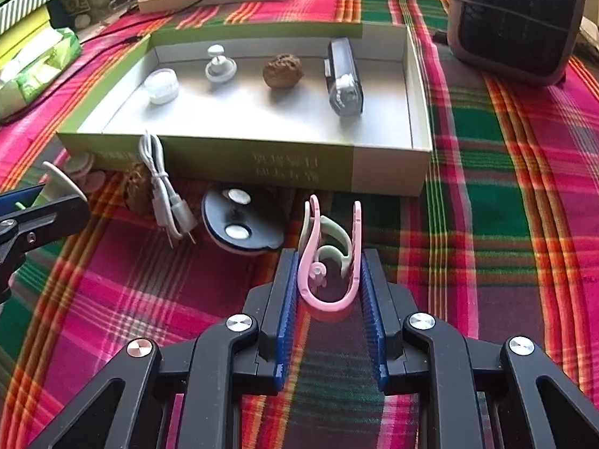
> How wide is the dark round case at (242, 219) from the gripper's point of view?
1.5in wide.
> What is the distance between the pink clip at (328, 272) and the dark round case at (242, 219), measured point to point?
Roughly 2.0in in a straight line.
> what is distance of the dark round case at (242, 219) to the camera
Around 5.7in.
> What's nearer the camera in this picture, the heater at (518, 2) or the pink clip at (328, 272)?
That's the pink clip.
